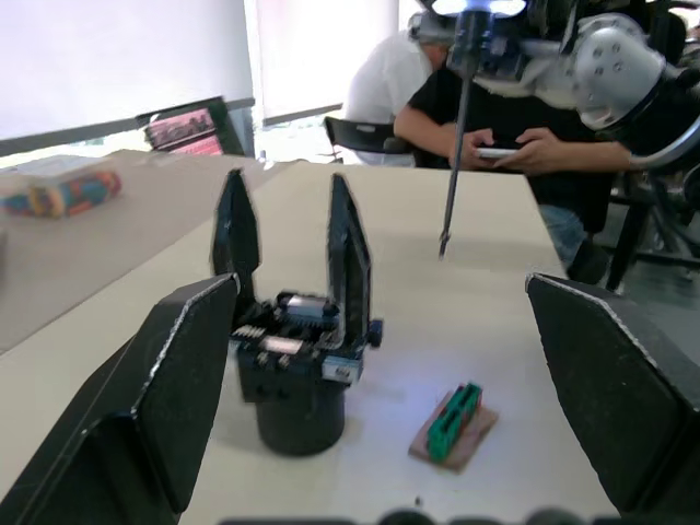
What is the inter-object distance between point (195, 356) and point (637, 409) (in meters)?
0.072

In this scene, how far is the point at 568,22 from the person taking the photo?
0.899 feet

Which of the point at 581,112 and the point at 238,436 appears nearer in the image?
the point at 238,436

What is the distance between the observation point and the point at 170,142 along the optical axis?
0.974 meters

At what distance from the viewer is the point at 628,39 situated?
28.2 centimetres

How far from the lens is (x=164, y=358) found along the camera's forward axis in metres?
0.065

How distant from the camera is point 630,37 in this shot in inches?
11.14

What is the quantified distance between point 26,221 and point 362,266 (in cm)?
54.4

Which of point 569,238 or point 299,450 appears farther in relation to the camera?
point 569,238

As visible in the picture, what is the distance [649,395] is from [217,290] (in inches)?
3.03

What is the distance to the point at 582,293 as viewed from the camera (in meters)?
0.081

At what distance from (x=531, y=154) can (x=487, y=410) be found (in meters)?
0.712

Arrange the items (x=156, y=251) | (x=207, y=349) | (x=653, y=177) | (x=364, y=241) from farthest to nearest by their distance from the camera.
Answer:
(x=156, y=251)
(x=653, y=177)
(x=364, y=241)
(x=207, y=349)

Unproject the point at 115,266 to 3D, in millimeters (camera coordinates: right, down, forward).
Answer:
(-235, 7, 430)

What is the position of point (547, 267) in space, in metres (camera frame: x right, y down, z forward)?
(0.188, 0.008, 0.407)

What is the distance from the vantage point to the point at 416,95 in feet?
3.114

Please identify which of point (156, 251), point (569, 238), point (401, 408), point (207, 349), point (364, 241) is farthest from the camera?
point (569, 238)

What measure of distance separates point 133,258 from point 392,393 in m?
0.319

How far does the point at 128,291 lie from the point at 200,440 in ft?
1.152

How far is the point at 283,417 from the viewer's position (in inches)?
8.31

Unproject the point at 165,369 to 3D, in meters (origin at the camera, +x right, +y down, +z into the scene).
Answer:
(-0.028, 0.017, 0.065)

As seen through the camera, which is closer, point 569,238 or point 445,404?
point 445,404

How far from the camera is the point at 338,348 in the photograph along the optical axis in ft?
0.648
